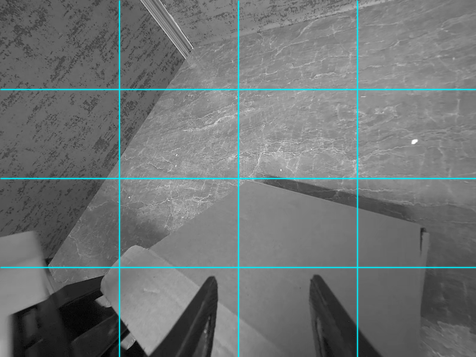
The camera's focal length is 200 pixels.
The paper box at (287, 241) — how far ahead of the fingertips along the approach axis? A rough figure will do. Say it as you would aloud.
seventy millimetres
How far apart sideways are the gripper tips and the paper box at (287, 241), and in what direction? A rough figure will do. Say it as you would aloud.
right: twenty-five millimetres
